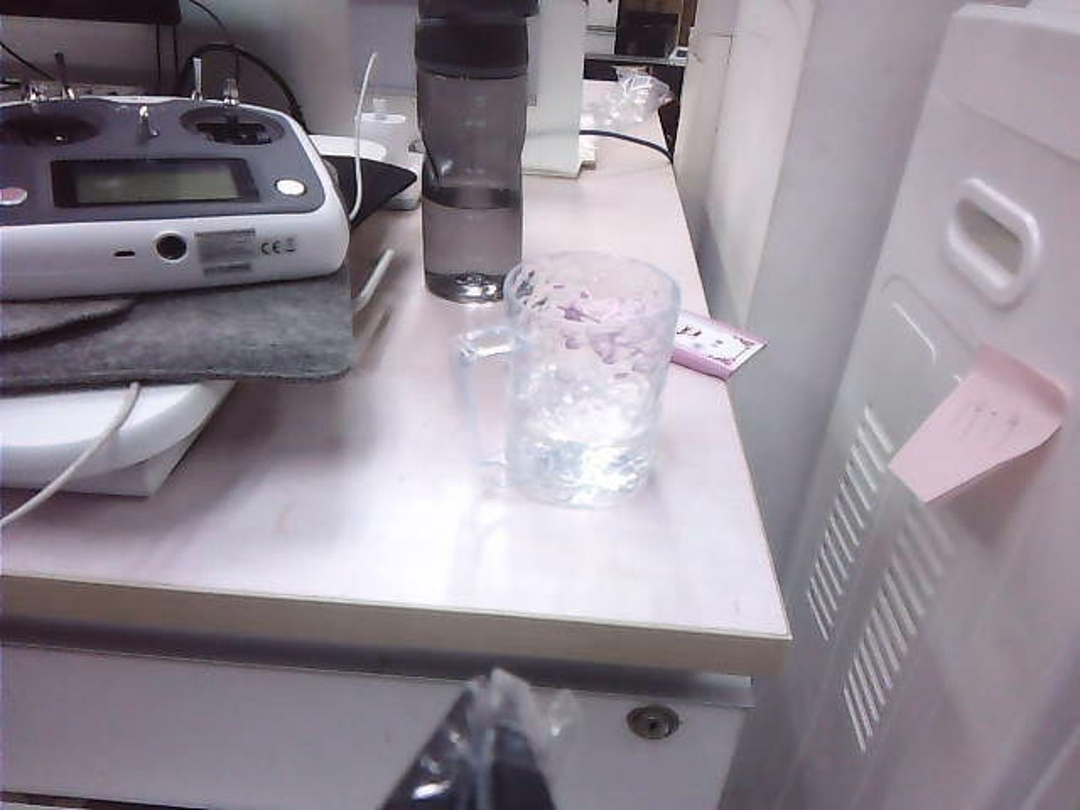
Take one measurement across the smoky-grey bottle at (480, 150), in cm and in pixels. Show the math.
Physical size ~ 6.3 cm
Opposite edges: (424, 146), (522, 153)
Size in pixels = sqrt((522 - 424)**2 + (153 - 146)**2) = 98 px
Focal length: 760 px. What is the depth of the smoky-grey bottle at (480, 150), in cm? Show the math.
Depth = focal length * physical size / size in pixels = 760 * 6.3 / 98 = 48.9 cm
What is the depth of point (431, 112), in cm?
48.1
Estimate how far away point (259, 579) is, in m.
0.311
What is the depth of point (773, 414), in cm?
59.8
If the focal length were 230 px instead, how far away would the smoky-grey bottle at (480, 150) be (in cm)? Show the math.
Depth = focal length * physical size / size in pixels = 230 * 6.3 / 98 = 14.8 cm
